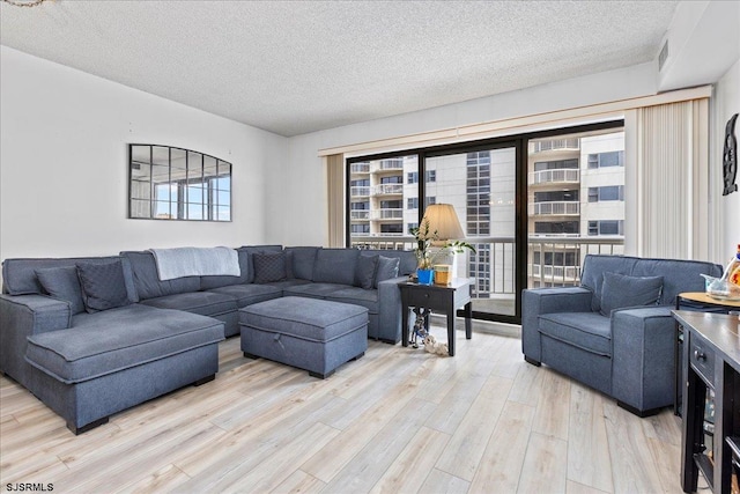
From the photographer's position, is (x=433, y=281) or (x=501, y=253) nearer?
(x=433, y=281)

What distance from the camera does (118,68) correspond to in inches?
121

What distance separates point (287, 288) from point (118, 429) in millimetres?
2189

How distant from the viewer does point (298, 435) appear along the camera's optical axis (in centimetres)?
183

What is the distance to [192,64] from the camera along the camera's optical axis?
2996 mm

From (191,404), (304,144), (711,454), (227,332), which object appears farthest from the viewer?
(304,144)

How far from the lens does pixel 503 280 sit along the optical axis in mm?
4105

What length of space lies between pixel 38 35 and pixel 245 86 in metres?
1.49

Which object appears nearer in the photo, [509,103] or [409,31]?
[409,31]

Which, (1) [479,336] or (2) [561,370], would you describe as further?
(1) [479,336]

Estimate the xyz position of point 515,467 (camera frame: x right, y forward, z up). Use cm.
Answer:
(65, 158, -99)

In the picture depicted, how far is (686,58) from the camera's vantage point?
2.33m

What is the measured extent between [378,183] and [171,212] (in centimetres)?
260

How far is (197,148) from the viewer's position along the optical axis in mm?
4102

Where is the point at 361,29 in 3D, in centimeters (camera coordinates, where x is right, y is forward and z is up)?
(-6, 249, 154)

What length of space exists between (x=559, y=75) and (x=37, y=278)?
463 centimetres

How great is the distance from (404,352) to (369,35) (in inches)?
101

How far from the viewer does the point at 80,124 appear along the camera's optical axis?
10.4ft

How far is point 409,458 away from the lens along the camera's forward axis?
64.9 inches

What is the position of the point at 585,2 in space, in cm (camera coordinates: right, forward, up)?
(136, 221, 153)

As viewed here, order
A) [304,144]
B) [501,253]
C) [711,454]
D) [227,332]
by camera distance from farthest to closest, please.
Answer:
[304,144]
[501,253]
[227,332]
[711,454]

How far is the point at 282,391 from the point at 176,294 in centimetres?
184

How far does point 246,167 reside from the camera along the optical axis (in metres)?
4.72
